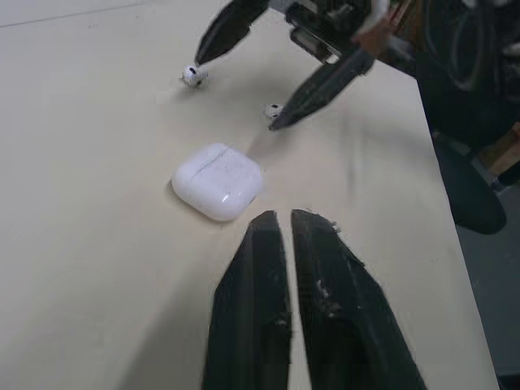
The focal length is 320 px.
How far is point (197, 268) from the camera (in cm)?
15.5
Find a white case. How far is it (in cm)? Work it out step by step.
Position in the image: (219, 180)
Endpoints: (188, 159), (250, 203)
Size in pixels = sqrt((250 - 188)^2 + (203 - 159)^2) = 76 px
Real size ≈ 4.2 cm
Distance = focal length * real size / size in pixels = 320 * 4.2 / 76 = 17.7 cm
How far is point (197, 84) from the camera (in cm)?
27.4
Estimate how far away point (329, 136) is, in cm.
29.7
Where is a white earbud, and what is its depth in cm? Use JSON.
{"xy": [193, 76], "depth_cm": 26.4}
